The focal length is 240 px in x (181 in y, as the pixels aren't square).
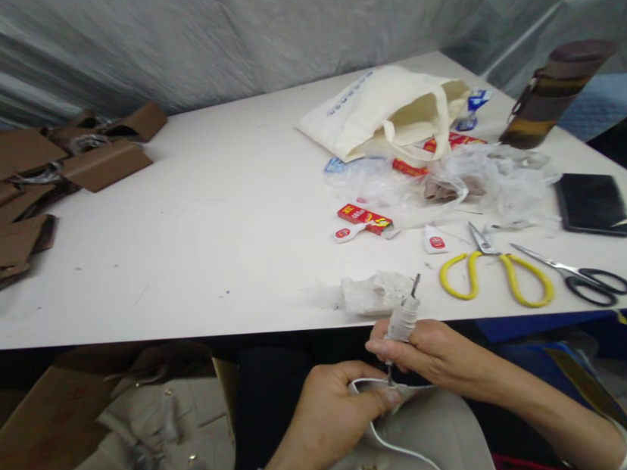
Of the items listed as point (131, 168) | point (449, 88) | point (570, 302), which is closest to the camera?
point (570, 302)

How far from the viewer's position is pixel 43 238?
0.641 metres

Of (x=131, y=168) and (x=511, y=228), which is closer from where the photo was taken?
(x=511, y=228)

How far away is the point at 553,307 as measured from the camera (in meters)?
0.324

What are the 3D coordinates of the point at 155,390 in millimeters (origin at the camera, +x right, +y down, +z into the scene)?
(-503, 655, 774)

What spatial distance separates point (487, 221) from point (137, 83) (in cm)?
145.2

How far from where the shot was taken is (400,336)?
234 mm

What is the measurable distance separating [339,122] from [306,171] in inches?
7.53

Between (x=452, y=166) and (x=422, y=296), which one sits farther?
(x=452, y=166)

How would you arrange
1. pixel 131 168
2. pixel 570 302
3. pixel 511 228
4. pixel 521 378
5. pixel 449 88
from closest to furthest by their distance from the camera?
pixel 521 378 → pixel 570 302 → pixel 511 228 → pixel 449 88 → pixel 131 168

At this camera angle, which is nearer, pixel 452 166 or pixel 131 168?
pixel 452 166

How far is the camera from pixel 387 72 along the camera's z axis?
0.586m

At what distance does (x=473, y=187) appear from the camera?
1.418ft

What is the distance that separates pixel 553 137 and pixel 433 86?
0.292 meters

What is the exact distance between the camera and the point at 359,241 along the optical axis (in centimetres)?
44.1

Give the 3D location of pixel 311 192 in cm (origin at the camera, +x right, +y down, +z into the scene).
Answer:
(-0.5, -13.3, 55.3)

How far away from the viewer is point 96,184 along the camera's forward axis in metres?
0.759

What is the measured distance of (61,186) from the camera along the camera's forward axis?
0.807 meters

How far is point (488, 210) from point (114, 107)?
1.628 m

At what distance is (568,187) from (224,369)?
0.787m

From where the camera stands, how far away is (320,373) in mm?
256

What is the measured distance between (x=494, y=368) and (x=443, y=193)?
0.347m

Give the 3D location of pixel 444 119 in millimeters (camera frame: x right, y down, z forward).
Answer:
(287, -338, 521)
